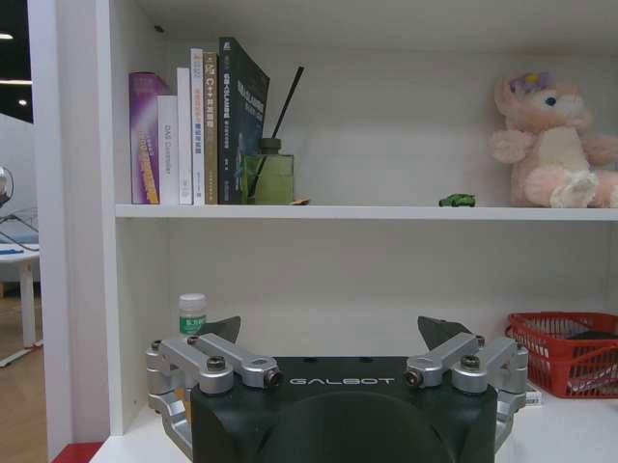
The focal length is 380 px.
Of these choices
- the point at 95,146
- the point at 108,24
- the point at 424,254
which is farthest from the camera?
the point at 424,254

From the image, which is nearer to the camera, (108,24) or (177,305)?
(108,24)

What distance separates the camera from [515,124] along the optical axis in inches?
28.90

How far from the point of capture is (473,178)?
2.643ft

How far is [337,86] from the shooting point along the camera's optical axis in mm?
773

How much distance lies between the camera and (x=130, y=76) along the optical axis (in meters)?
0.577

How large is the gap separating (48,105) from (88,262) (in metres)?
0.320

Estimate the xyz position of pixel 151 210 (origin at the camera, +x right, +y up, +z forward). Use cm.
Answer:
(-22.7, 3.9, 54.4)

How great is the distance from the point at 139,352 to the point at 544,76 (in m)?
0.865

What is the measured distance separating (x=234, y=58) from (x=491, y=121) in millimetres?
545

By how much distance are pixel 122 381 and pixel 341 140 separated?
582mm

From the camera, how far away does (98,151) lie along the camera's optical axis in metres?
0.753

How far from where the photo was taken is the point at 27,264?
2730 mm

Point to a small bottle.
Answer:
(193, 313)

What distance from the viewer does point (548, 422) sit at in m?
0.608

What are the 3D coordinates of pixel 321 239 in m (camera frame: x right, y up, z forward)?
(0.023, -0.004, 0.796)

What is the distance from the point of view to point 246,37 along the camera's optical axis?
725 mm
